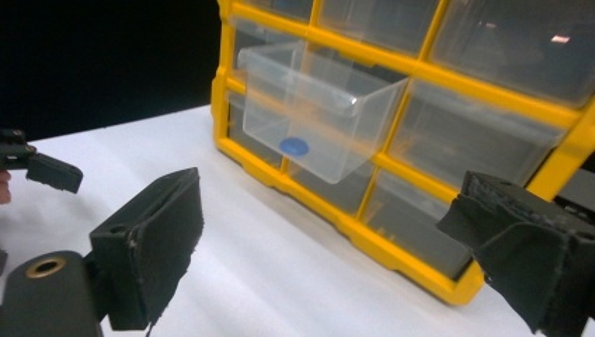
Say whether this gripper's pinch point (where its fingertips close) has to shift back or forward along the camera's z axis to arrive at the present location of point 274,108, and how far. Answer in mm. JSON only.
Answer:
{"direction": "forward", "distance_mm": 158}

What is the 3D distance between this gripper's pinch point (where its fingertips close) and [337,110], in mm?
116

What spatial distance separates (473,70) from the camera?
0.247 metres

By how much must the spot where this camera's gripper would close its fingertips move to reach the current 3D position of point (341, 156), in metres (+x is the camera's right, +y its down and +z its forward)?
(0.027, -0.016, 0.133)

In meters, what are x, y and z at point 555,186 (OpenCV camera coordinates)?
(0.194, 0.014, 0.228)

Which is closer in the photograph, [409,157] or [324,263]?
[409,157]

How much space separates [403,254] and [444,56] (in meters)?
0.205

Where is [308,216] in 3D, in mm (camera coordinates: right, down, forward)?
(15, 63, 396)

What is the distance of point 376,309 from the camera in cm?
29.9

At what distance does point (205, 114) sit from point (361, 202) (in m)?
0.371

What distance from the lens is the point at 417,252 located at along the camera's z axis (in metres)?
0.329

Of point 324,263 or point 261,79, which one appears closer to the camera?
point 261,79

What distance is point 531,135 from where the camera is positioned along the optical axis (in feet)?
0.739

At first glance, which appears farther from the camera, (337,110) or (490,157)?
(490,157)

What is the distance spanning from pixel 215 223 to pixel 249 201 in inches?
2.32

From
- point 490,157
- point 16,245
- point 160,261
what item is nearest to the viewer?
point 160,261

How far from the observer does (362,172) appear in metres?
0.328

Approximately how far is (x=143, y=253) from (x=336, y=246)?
315mm

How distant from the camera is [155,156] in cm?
44.2

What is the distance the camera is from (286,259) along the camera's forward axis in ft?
1.087

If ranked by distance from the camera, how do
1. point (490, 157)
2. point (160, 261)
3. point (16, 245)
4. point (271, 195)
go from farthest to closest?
point (271, 195) > point (16, 245) > point (490, 157) > point (160, 261)

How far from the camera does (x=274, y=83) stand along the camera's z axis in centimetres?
24.8

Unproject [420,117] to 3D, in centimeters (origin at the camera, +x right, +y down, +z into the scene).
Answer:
(11.4, -4.7, 28.1)

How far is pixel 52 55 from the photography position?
0.607 m

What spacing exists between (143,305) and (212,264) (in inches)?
10.08

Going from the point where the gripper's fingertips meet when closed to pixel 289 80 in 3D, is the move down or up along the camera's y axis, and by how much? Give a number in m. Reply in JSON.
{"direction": "up", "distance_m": 0.074}

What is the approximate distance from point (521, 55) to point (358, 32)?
0.137 metres
